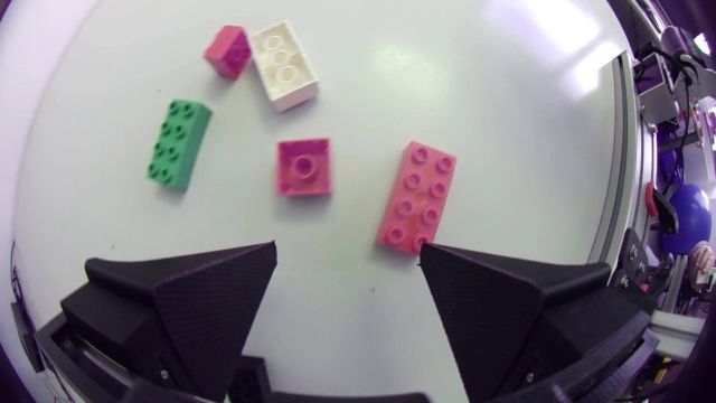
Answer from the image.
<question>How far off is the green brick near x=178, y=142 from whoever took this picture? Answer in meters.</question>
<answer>0.149 m</answer>
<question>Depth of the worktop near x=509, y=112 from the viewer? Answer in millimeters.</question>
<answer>167 mm</answer>
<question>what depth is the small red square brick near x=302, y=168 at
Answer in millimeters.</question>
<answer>144 mm</answer>
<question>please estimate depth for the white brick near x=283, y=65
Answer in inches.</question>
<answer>6.0 in</answer>
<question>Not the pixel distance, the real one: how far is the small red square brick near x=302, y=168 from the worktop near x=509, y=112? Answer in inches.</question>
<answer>6.5 in</answer>
